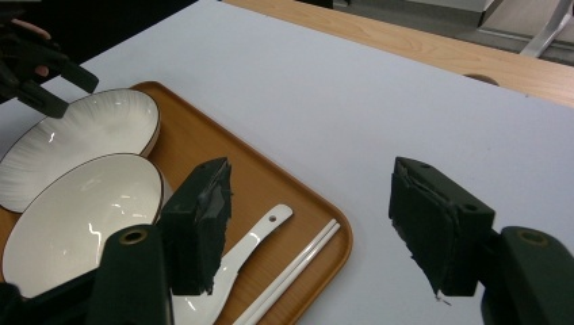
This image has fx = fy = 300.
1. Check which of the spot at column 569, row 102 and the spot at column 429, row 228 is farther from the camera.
spot at column 569, row 102
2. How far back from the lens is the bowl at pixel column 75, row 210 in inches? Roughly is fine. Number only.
9
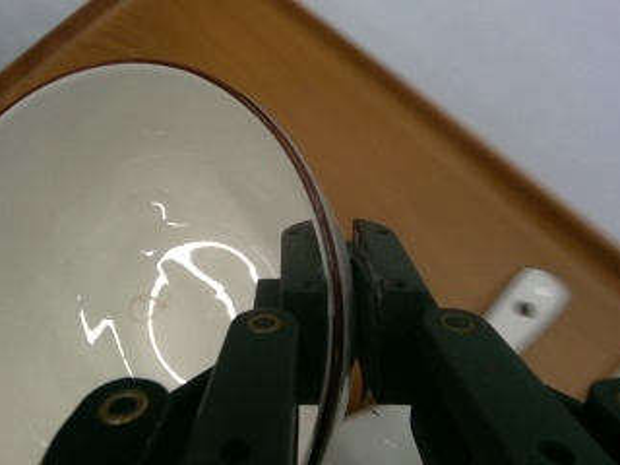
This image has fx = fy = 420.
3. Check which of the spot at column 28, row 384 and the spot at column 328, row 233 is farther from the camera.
spot at column 28, row 384
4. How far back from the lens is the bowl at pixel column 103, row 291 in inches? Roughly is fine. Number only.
6
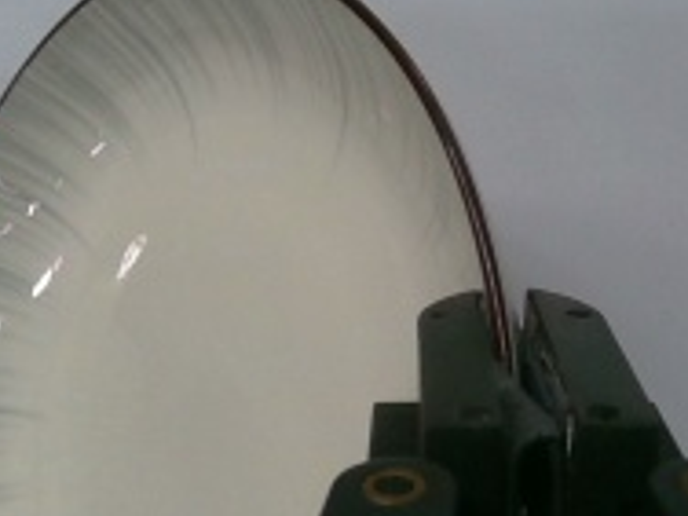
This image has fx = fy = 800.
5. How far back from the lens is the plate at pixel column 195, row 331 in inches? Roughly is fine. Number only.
7
